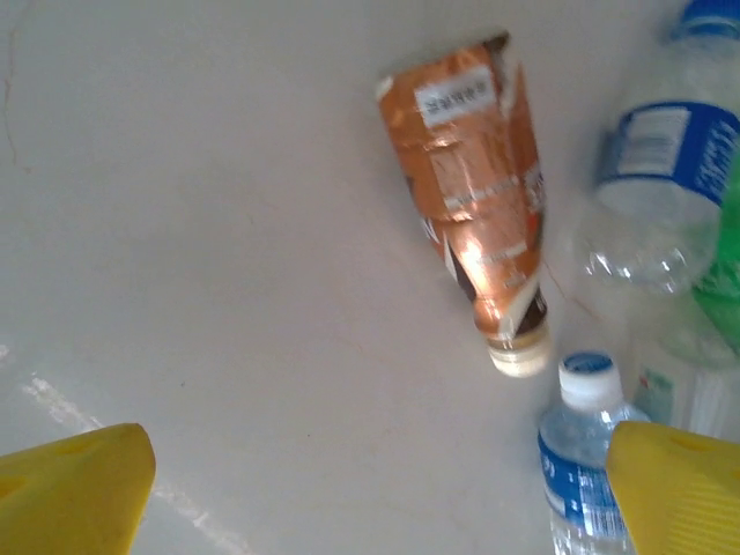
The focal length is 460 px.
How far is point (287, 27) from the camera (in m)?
0.197
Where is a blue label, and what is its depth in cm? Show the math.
Position in the image: (679, 143)
Edges: (666, 179), (679, 102)
Size in the image = sqrt((679 - 666)^2 + (179 - 102)^2) = 78 px
Actual size ≈ 3.8 cm
Distance = focal length * actual size / size in the image = 460 * 3.8 / 78 = 22.4 cm
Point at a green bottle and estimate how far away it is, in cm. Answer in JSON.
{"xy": [718, 289], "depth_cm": 26.6}
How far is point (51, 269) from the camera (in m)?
0.185
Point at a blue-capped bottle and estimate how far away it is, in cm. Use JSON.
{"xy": [576, 428], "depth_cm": 24.5}
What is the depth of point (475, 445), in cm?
27.0
